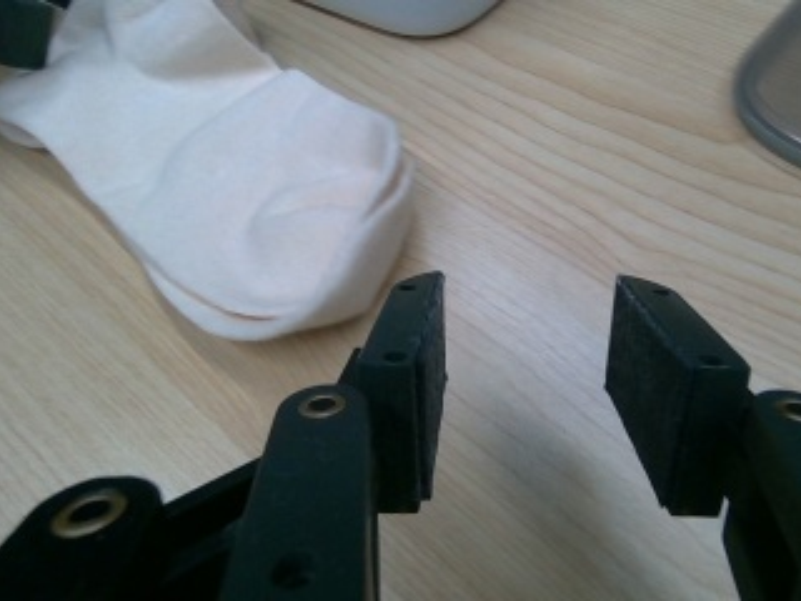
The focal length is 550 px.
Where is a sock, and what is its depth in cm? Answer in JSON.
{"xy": [224, 156], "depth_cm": 16.9}
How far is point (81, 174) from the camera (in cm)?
17.5
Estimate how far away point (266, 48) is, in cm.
21.7
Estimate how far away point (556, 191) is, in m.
0.170
